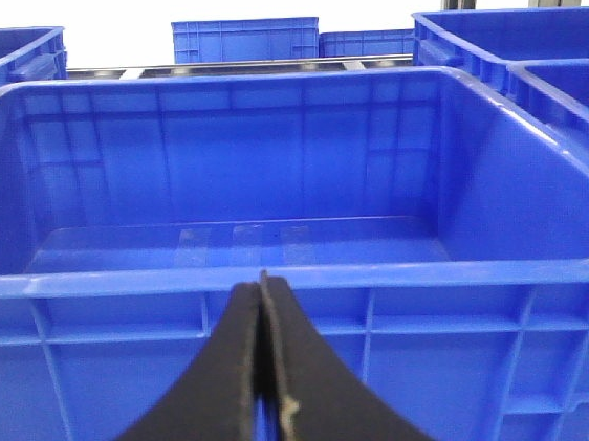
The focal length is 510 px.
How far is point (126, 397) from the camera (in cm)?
23.9
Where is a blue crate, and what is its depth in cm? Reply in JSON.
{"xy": [261, 38], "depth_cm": 152.8}
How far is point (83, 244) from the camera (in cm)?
52.8
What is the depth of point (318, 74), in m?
0.486
